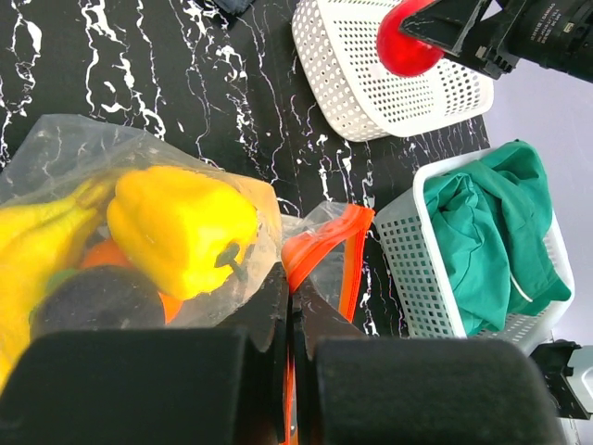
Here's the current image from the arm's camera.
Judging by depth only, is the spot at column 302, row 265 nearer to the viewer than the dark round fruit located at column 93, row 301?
yep

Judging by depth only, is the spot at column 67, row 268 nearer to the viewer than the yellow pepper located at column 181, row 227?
nope

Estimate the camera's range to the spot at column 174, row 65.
36.4cm

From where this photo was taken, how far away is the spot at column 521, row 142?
48.0cm

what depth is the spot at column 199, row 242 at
22.6cm

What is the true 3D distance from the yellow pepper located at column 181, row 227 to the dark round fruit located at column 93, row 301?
10.6cm

